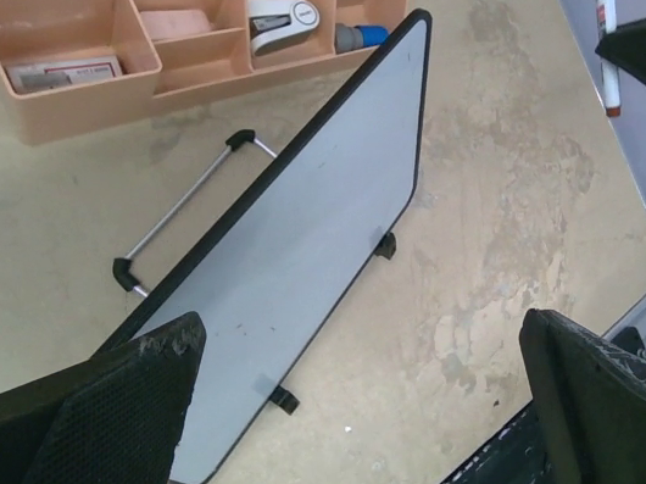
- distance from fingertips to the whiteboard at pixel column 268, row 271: 6 in.
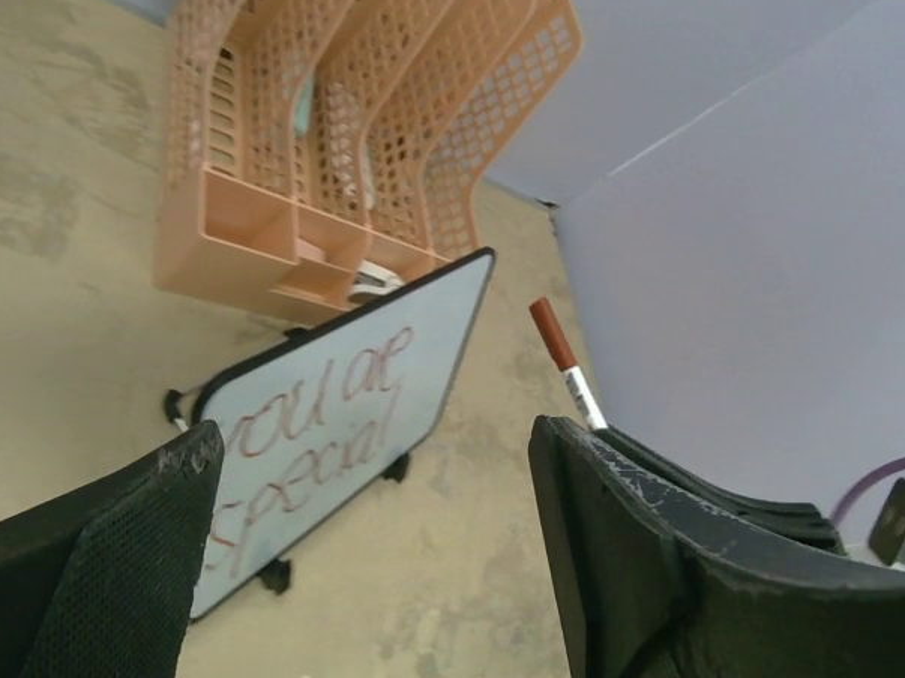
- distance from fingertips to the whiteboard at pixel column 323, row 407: 11 in.
